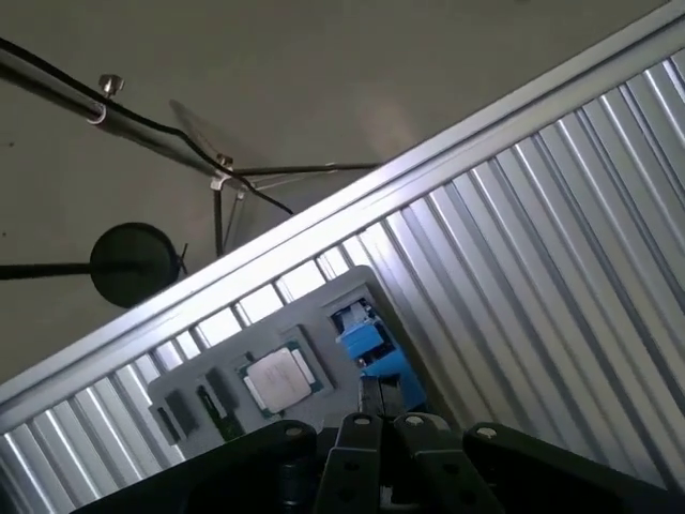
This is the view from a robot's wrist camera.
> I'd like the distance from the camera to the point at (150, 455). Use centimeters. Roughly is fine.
It's about 34 cm away.
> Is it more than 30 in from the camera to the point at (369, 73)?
Yep
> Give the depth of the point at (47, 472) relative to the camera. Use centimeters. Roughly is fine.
Estimated at 34 cm.
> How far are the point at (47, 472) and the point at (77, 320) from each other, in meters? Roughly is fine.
Straight line: 0.93 m.
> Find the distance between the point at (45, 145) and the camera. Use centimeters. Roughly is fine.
Maybe 114 cm.
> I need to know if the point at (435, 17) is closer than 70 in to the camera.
Yep
